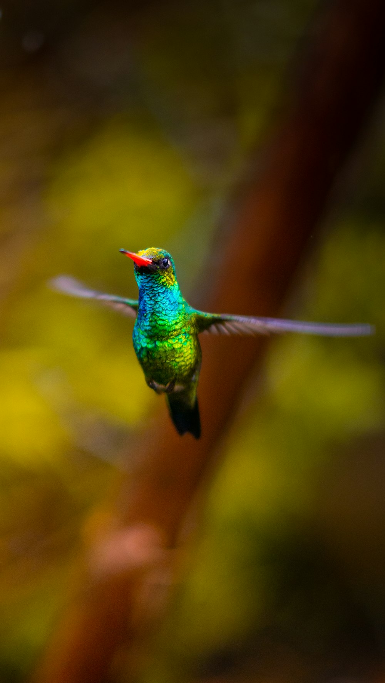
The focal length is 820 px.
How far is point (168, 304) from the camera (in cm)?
26.3
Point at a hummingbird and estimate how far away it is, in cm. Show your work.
Position in the image: (183, 332)
Opposite edges: (51, 283), (371, 332)
Apparent span = √((371 - 51)² + (332 - 283)²) = 324 px
Actual span ≈ 10.5 cm
Depth = focal length · actual span / apparent span = 820 · 10.5 / 324 = 26.6 cm
